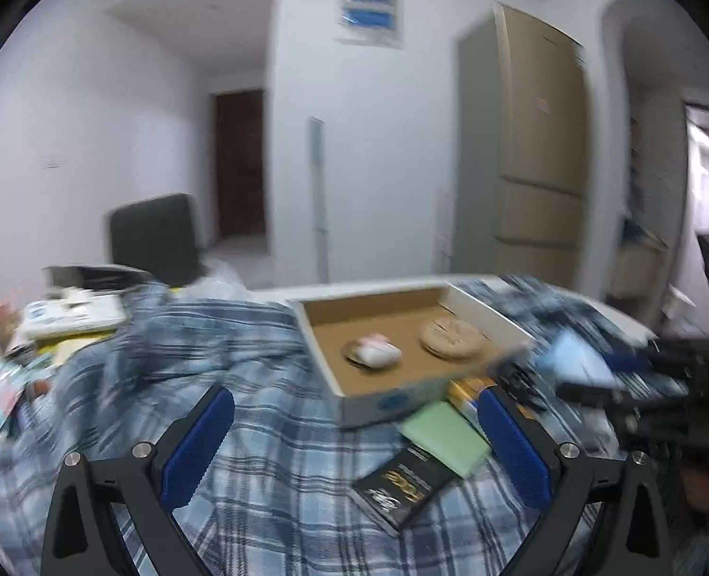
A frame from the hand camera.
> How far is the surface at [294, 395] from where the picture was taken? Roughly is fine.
273 millimetres
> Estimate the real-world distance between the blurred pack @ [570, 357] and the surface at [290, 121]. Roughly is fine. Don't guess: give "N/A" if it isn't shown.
1443 millimetres
